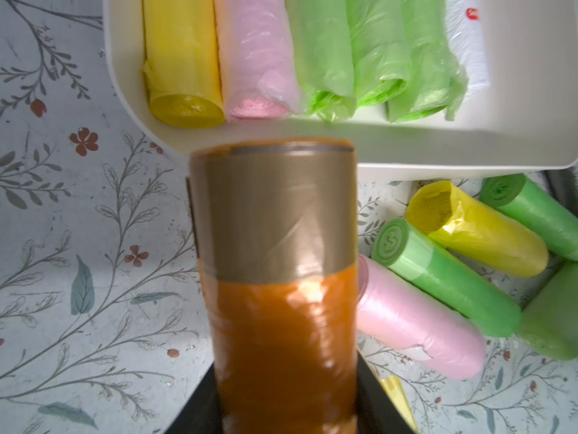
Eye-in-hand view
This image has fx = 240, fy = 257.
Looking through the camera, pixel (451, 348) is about 18.8 cm away.
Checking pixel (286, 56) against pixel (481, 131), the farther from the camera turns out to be pixel (481, 131).
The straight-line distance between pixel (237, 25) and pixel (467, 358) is 27.8 cm.
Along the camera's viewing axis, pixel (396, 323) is 17.5 cm out.
